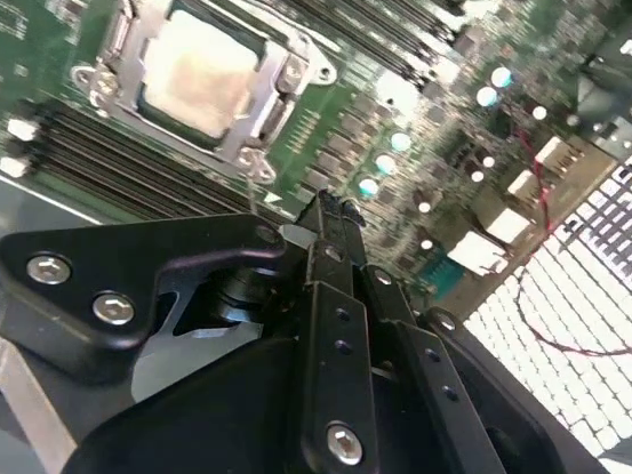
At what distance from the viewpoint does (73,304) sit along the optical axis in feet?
0.213

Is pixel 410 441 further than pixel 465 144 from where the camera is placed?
No

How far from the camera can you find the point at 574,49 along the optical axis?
0.198 metres

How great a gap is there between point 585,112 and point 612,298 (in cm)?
9.0

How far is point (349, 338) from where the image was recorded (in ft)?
0.280

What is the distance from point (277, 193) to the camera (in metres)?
0.230

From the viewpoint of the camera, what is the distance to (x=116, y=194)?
0.228 meters

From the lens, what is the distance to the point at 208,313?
0.345ft

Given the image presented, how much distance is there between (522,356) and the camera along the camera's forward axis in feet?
0.606

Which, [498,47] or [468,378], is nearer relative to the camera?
[468,378]

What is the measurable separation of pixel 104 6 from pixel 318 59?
9.2cm

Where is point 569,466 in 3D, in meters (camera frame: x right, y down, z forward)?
(0.047, 0.042, 0.084)

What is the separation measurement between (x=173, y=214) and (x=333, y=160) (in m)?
0.088

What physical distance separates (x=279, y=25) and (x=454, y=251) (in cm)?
12.7

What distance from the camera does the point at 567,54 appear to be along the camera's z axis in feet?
0.651

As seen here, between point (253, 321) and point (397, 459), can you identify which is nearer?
point (397, 459)

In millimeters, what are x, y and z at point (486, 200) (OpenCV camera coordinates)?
(82, -17, 221)

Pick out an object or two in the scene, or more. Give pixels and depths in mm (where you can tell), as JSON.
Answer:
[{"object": "thin wire lever", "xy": [253, 199]}, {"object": "cpu cover", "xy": [273, 94], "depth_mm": 200}]
